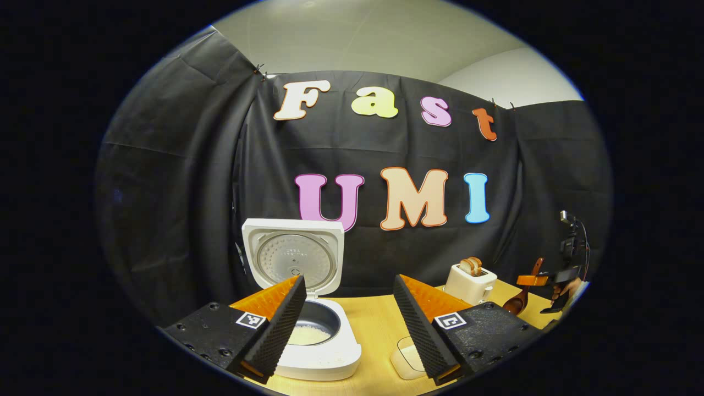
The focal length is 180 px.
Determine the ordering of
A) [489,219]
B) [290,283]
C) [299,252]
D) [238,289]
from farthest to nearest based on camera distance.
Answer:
[489,219] > [238,289] > [299,252] > [290,283]

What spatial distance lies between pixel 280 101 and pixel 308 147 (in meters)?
0.39

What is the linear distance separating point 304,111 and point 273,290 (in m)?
0.89

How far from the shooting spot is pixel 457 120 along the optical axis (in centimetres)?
73.6

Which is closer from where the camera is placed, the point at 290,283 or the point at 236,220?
the point at 290,283

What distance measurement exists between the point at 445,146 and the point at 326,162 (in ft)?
1.88

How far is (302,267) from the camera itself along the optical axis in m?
0.39

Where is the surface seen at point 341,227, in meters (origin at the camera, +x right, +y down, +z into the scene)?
(-0.019, 0.067, 0.374)

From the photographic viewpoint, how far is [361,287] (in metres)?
0.73

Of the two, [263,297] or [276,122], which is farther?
[276,122]

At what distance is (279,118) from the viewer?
75.7 cm

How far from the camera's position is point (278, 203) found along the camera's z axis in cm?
73.5

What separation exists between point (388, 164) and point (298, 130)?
0.46 meters

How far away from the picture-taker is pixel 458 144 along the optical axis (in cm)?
73.2

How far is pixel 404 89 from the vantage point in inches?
29.34

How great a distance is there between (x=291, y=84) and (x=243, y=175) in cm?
66.3

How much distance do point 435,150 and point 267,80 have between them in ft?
3.56

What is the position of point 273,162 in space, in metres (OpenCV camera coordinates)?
(-0.356, -0.197, 0.733)

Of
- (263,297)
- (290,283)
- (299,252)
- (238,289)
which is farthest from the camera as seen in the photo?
(238,289)

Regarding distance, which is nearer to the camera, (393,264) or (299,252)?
(299,252)

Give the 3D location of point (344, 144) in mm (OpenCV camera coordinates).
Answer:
(-30, -282, 743)

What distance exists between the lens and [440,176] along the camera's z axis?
0.72 meters

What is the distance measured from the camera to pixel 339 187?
74.1 cm
